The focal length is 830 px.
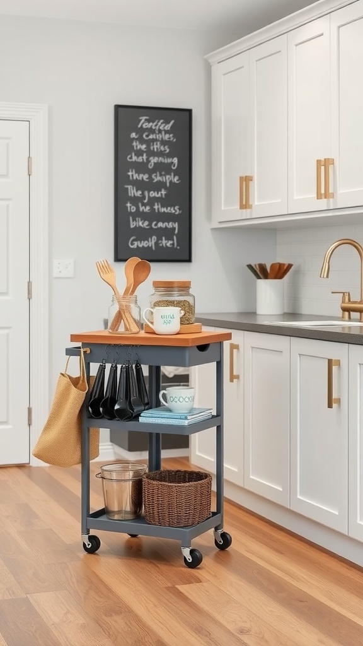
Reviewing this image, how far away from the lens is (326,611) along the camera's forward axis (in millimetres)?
2543

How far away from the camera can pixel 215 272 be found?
4988 millimetres

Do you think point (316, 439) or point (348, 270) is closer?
point (316, 439)

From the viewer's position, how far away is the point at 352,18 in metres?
3.44

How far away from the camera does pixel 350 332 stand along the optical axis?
117 inches

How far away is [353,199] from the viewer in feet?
11.4

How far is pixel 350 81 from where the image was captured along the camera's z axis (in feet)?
11.4

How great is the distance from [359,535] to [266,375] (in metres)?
0.86

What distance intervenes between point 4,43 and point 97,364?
184 cm

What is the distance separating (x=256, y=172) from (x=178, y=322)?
1543 mm

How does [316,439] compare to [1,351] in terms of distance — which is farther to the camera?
[1,351]

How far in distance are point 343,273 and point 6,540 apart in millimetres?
2071

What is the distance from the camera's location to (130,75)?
475 centimetres

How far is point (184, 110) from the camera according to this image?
482 centimetres

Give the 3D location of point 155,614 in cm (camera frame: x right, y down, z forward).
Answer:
(-8, 89, 251)

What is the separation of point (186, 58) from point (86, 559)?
3.05m

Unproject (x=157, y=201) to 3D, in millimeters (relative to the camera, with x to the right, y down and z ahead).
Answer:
(-140, -701, 4770)

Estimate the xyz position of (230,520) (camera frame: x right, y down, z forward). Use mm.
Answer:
(216, 863, 3609)

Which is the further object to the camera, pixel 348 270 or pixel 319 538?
pixel 348 270

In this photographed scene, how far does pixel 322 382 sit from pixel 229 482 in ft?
3.55

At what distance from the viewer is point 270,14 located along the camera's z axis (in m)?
4.56
